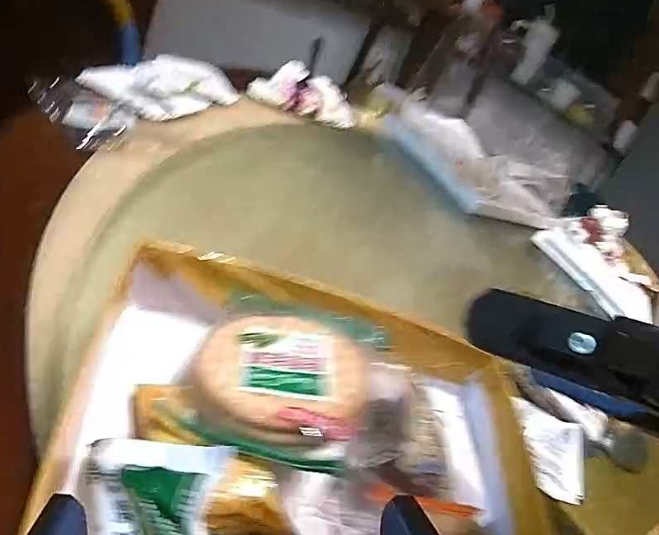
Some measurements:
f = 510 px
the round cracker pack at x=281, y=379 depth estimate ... 19.7 centimetres
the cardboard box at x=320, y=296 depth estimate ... 27.6 centimetres
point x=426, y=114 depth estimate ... 71.7 centimetres
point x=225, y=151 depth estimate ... 51.5 centimetres
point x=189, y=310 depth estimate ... 26.2 centimetres
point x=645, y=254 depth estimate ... 162.8 centimetres
